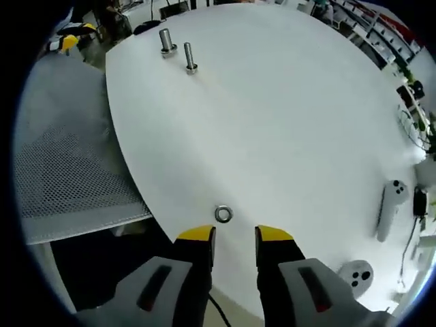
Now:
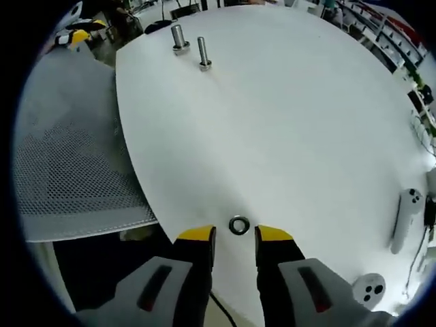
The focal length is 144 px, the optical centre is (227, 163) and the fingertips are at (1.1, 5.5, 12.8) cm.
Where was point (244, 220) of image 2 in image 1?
[229, 210]
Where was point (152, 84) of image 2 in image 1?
[142, 88]
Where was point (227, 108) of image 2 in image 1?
[212, 109]
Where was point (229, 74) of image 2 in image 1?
[216, 75]
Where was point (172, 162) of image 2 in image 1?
[162, 161]
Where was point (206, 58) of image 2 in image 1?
[192, 62]
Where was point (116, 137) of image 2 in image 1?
[107, 139]
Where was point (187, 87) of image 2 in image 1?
[174, 90]
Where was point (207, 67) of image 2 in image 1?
[193, 70]
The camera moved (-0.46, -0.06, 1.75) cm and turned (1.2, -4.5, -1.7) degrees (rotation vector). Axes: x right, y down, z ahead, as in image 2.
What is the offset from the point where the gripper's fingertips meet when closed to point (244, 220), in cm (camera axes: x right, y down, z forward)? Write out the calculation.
In image 1: (229, 210)
Lens distortion: small
With the camera's turn undone = (229, 210) rotated by (-1.2, 4.5, 1.7) degrees = (239, 214)
Shift in y = 214 - 220 = -6 px, too small to triangulate
Estimated depth ≈ 13.1 cm
Right of the camera ≈ 1.7 cm
Down from the camera ≈ 5.5 cm
Offset = (right, down, depth) - fingertips = (1.7, 5.5, 13.1) - (1.1, 5.5, 12.8) = (0.6, 0.0, 0.3) cm
Between the fingers? yes
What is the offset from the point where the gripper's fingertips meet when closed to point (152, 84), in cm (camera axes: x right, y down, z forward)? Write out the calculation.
In image 1: (142, 88)
Lens distortion: too large to triangulate
Estimated depth ≈ 19.7 cm
Right of the camera ≈ -12.9 cm
Down from the camera ≈ -13.6 cm
Offset = (right, down, depth) - fingertips = (-12.9, -13.6, 19.7) - (1.1, 5.5, 12.8) = (-14.0, -19.1, 6.9) cm
Between the fingers? no
